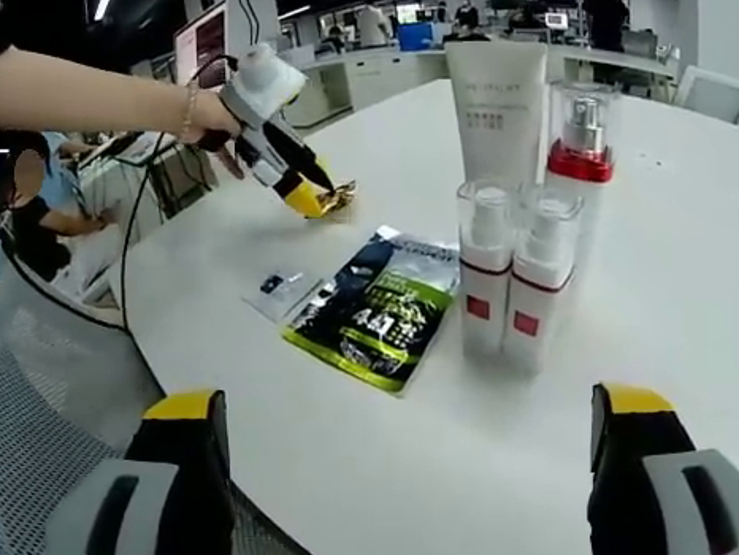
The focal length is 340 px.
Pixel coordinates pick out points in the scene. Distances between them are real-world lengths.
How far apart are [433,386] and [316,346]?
0.317 feet

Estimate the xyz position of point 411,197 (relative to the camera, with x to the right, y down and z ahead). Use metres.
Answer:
(0.051, -0.099, 0.405)

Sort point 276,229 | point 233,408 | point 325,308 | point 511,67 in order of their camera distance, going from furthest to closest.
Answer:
point 276,229
point 325,308
point 233,408
point 511,67

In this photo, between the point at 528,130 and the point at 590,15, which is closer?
the point at 528,130

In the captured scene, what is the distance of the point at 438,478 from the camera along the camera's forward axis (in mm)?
164

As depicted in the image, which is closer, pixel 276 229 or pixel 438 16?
pixel 276 229

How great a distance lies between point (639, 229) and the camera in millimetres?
266

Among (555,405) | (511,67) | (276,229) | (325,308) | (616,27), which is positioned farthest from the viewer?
(616,27)

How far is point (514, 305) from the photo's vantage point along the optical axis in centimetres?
16.7

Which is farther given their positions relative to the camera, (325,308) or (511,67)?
(325,308)

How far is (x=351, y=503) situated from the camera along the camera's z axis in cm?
16.2

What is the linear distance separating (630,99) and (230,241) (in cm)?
105.4

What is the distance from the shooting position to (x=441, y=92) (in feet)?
2.805

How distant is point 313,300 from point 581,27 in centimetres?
527.2

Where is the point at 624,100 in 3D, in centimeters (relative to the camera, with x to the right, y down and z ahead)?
(68.8, -47.4, 62.3)

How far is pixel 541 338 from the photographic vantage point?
0.167 m

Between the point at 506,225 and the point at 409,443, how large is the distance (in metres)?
0.137

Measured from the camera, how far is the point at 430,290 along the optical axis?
272 millimetres

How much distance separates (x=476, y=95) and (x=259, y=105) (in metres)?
0.237

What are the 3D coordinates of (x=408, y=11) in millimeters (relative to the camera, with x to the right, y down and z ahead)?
(538, -4559, 4426)

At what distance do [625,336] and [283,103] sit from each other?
1.265ft

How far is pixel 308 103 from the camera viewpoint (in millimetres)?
3416

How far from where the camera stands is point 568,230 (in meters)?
0.128
